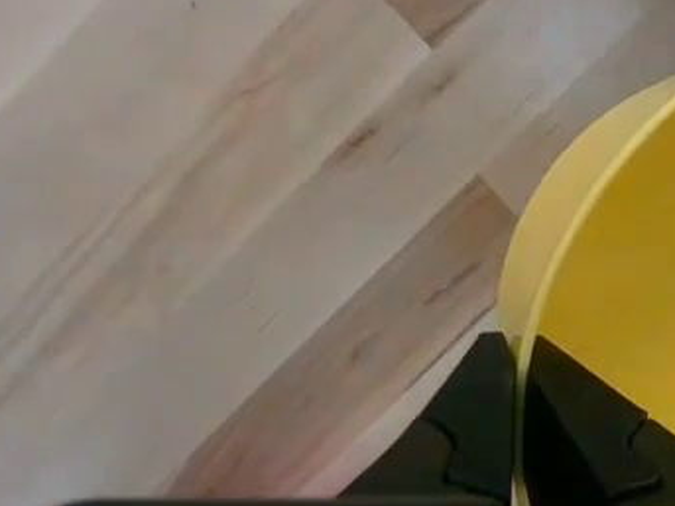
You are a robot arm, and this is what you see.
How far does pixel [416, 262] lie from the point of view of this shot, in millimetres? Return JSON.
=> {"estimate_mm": 248}
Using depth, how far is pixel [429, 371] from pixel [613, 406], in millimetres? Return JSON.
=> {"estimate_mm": 189}
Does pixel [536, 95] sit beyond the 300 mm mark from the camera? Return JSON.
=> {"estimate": false}
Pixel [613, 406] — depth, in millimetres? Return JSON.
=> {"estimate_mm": 71}
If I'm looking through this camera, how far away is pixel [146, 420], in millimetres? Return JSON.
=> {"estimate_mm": 269}
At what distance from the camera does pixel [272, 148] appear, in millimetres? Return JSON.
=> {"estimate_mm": 242}
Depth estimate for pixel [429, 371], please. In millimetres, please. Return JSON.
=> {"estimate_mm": 258}
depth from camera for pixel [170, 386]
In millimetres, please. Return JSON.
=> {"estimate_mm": 266}
